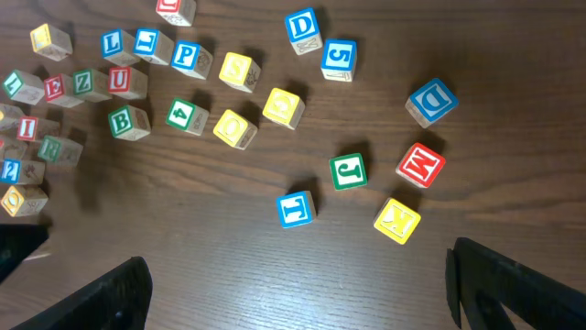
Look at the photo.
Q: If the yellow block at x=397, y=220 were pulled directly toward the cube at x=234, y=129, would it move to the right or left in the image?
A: left
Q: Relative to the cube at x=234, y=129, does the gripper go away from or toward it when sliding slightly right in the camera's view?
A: away from
